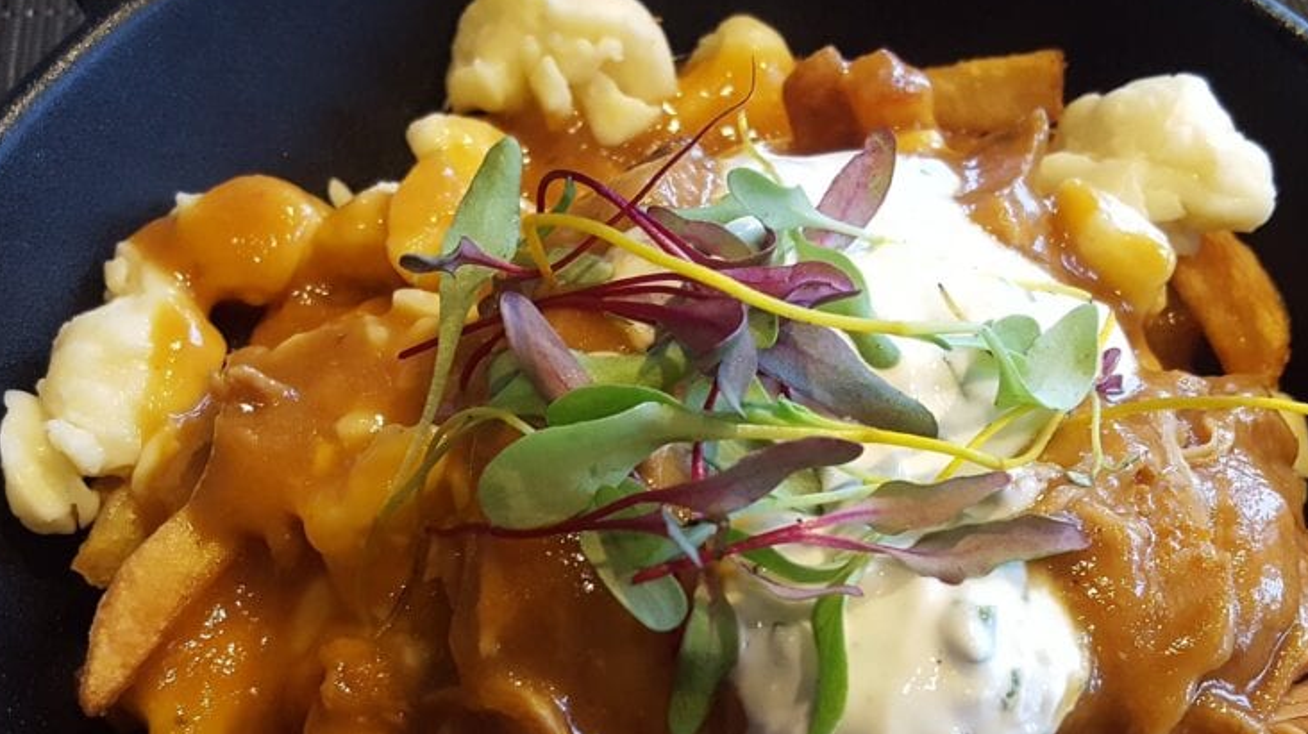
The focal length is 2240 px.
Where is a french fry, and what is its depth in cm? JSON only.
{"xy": [149, 604], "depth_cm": 24.7}
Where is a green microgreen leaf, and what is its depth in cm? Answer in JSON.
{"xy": [486, 233], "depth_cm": 24.9}
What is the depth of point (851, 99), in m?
0.29
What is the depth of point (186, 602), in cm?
24.9
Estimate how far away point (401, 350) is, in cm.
25.6
